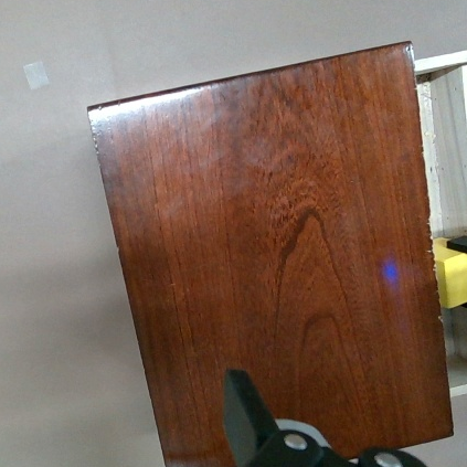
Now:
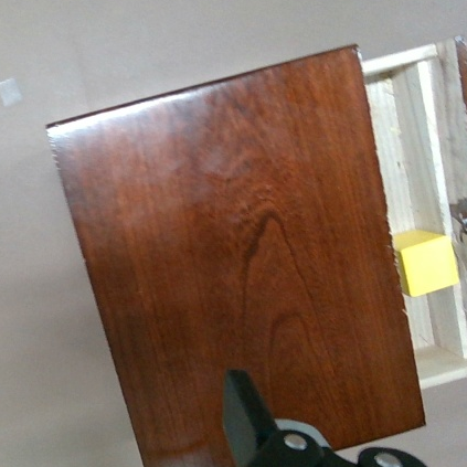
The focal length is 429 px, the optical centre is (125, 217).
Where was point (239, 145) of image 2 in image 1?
[283, 138]
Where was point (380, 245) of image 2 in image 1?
[420, 249]
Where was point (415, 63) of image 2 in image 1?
[459, 66]
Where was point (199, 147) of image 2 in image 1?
[243, 138]
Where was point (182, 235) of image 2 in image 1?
[220, 228]
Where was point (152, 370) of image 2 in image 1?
[180, 365]
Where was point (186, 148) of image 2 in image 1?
[229, 139]
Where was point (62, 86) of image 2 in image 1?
[90, 72]
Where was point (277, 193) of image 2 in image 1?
[319, 190]
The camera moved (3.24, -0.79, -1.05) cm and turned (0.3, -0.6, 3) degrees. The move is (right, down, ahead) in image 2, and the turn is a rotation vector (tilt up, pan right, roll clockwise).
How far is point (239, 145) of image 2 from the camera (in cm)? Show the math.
In image 1: (283, 138)
Lens distortion: small
With the camera's turn undone = (283, 138) rotated by (-0.3, 0.6, -3) degrees = (284, 132)
Shift in x = 284 - 239 = 45 px
Pixels from centre = 284 - 125 = 159 px
Depth = (focal length * move right - pixels from centre * move ahead) / shift = (429 * 3.24 - 159 * (-1.05)) / 45 = (1389.96 - (-166.95)) / 45 = 1556.91 / 45 = 34.6 cm
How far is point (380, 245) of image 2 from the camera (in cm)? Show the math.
In image 1: (420, 249)
Lens distortion: small
With the camera's turn undone = (420, 249) rotated by (-0.3, 0.6, -3) degrees = (428, 236)
Shift in x = 428 - 380 = 48 px
Pixels from centre = 428 - 125 = 303 px
Depth = (focal length * move right - pixels from centre * move ahead) / shift = (429 * 3.24 - 303 * (-1.05)) / 48 = (1389.96 - (-318.15)) / 48 = 1708.11 / 48 = 35.6 cm
